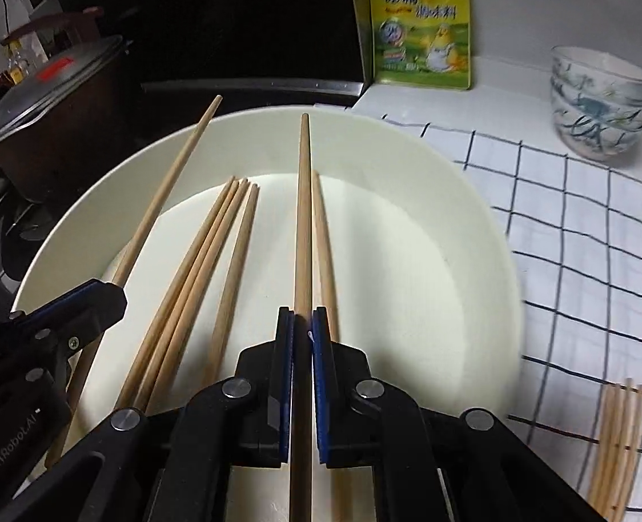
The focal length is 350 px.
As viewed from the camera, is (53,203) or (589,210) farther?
(53,203)

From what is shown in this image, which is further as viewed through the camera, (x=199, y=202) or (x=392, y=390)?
(x=199, y=202)

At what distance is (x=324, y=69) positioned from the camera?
15.81 inches

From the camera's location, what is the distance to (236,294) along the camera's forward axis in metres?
0.216

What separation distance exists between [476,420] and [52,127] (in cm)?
32.9

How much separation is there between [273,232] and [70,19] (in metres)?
0.307

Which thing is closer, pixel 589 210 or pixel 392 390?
pixel 392 390

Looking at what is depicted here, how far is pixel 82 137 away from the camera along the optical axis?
0.241 m

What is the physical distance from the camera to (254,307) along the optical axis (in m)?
0.209

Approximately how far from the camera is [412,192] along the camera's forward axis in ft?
0.716

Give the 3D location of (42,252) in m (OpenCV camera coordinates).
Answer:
(-0.193, -0.003, 0.188)

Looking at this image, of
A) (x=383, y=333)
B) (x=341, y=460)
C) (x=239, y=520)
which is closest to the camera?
(x=341, y=460)

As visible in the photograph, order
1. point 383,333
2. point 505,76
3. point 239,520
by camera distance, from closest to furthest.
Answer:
point 239,520, point 383,333, point 505,76

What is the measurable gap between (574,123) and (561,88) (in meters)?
0.035

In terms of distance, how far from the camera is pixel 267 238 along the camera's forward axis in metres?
0.240

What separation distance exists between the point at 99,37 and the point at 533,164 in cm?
44.5

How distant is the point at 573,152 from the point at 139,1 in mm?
655

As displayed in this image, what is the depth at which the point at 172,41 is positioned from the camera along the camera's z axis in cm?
45.8

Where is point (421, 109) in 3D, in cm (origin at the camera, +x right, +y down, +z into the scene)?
(11.5, -16.9, 35.9)

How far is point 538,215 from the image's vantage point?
0.796ft

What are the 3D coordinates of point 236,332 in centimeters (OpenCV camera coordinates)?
(-4.9, 4.3, 20.0)

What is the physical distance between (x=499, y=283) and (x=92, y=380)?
0.806 feet

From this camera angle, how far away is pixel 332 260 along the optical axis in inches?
8.71
